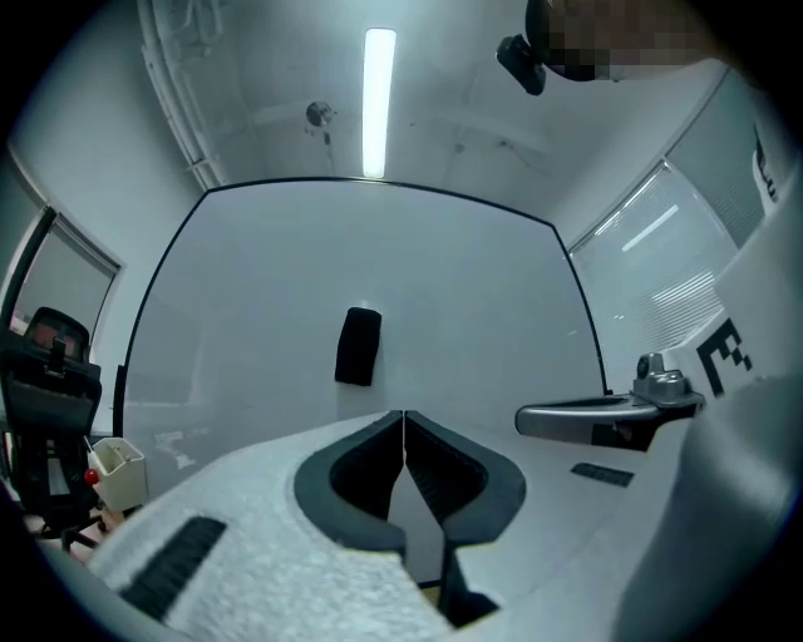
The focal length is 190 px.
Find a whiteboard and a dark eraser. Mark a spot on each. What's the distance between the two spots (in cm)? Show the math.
Whiteboard: at (489, 302), depth: about 35.7 cm
Dark eraser: at (358, 347), depth: about 25.9 cm
Gap in the image plane: about 24.7 cm
Depth gap = 35.7 - 25.9 = 9.8 cm
Total distance = sqrt(gap in the image plane^2 + depth gap^2) = sqrt(24.7^2 + 9.8^2) = 26.6 cm
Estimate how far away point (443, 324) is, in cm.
32.2
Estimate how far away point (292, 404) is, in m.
0.237
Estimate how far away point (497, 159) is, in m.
1.732
